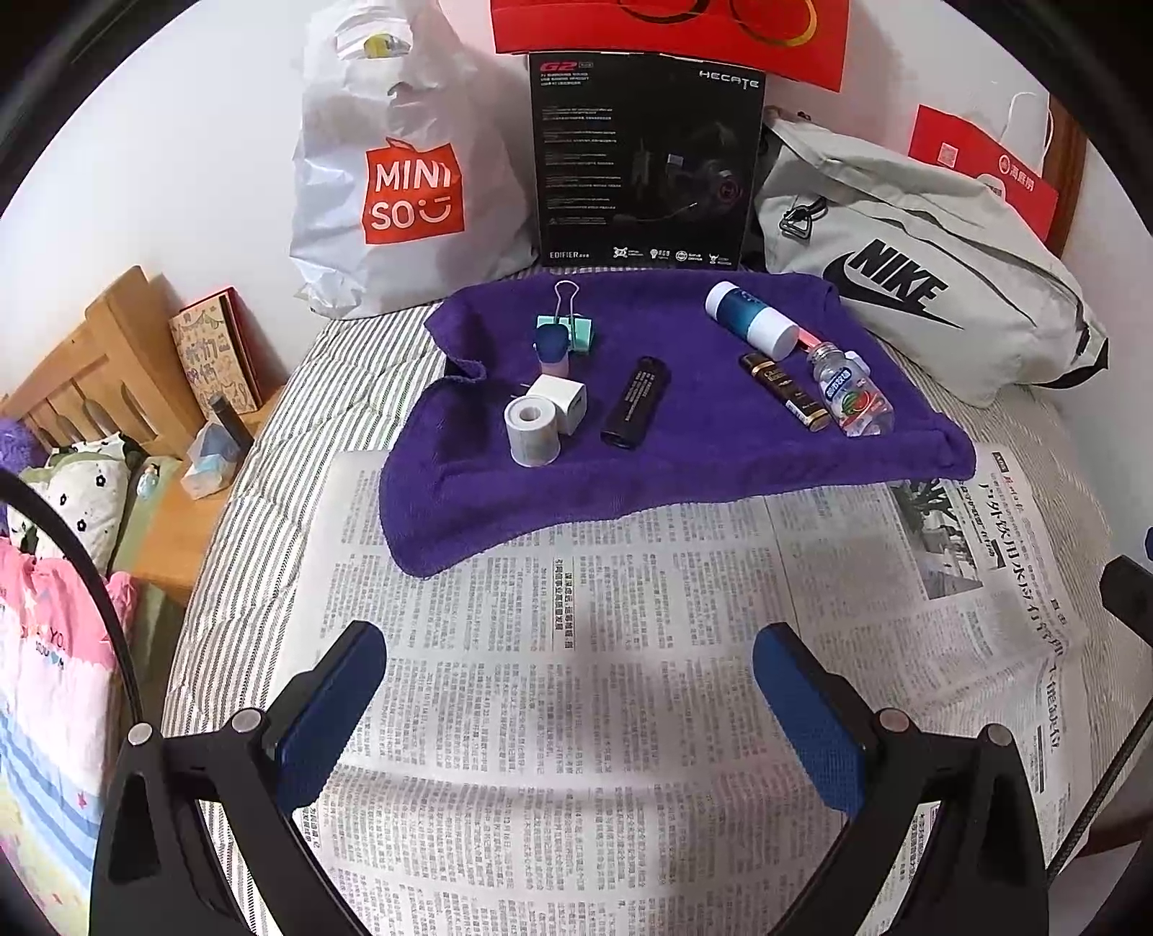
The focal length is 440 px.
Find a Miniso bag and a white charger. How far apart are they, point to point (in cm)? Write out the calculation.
Miniso bag: at (410, 196), depth ≈ 27.2 cm
White charger: at (566, 394), depth ≈ 25.6 cm
Gap in the image plane ≈ 21.6 cm
Depth gap = 27.2 − 25.6 = 1.6 cm
Distance = √(gap in the image plane² + depth gap²) = √(21.6² + 1.6²) = 21.7 cm
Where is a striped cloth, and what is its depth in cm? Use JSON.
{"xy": [354, 391], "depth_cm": 31.9}
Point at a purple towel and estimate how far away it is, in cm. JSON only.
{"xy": [454, 492], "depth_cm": 20.8}
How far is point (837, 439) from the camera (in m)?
0.22
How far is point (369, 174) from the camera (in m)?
0.26
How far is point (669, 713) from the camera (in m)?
0.18
